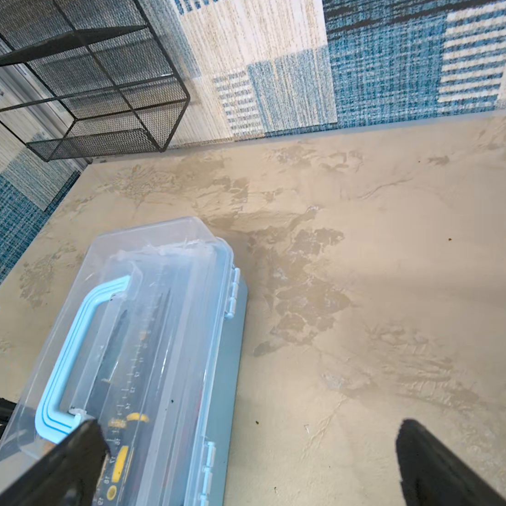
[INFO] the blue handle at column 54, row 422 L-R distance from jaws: 165 mm left.
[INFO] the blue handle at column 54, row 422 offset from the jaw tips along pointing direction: 120 mm.
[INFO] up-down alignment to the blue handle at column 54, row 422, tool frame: 144 mm down.
